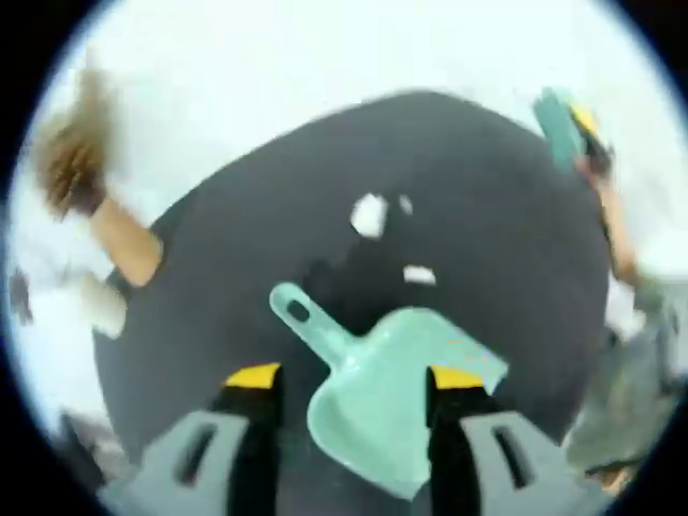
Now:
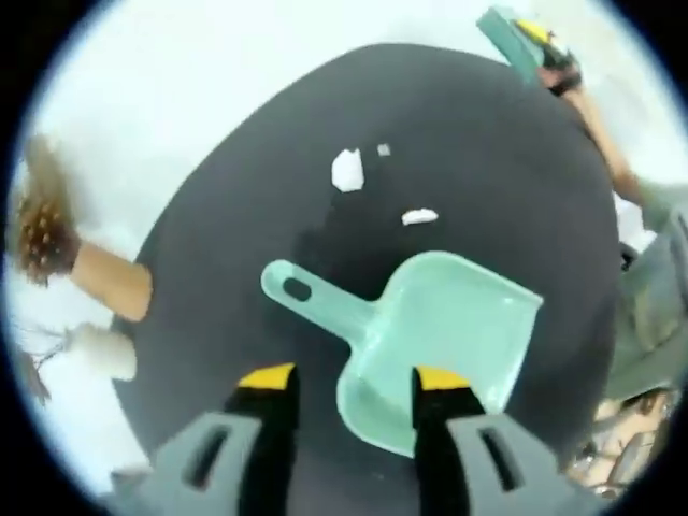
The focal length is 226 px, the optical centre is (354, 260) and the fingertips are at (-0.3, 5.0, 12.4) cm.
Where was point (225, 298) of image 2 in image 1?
[227, 296]
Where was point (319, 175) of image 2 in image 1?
[339, 213]
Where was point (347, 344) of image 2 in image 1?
[327, 366]
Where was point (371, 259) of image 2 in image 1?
[366, 300]
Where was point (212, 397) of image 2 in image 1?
[190, 382]
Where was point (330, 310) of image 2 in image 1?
[321, 335]
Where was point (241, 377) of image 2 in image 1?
[227, 376]
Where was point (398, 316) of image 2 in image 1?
[378, 355]
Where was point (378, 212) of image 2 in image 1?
[383, 259]
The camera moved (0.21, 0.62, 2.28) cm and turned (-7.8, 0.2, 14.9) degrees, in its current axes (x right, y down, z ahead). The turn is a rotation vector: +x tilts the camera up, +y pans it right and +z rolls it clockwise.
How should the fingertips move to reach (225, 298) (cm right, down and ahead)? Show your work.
Same point in image 1: (227, 296)
Lens distortion: too large to triangulate
Depth by eye ≈ 19.8 cm
Right of the camera ≈ -13.0 cm
Down from the camera ≈ 3.8 cm
Offset = (right, down, depth) − fingertips = (-13.0, 3.8, 19.8) − (-0.3, 5.0, 12.4) = (-12.7, -1.2, 7.4) cm
Would the fingertips close on that exact spot? no
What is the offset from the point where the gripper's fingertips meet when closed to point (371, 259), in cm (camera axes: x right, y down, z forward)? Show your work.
Same point in image 1: (366, 300)
Lens distortion: small
Corrected for the turn = (366, 300) rotated by (7.8, -0.2, -14.9) degrees = (371, 265)
Shift in y = 265 − 259 = 6 px, too small to triangulate
Depth by eye ≈ 18.5 cm
Right of the camera = (x − centre x) × depth / focal length = (371 − 354) × 18.5 / 226 = 1.4 cm
Down from the camera = (y − centre y) × depth / focal length = (259 − 260) × 18.5 / 226 = -0.1 cm
Offset = (right, down, depth) − fingertips = (1.4, -0.1, 18.5) − (-0.3, 5.0, 12.4) = (1.7, -5.1, 6.1) cm
Would the fingertips close on that exact spot? no
